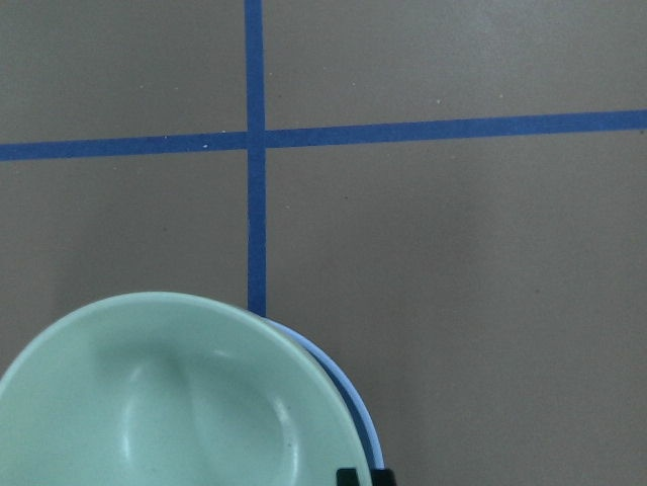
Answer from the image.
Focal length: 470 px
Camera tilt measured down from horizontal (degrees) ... 83
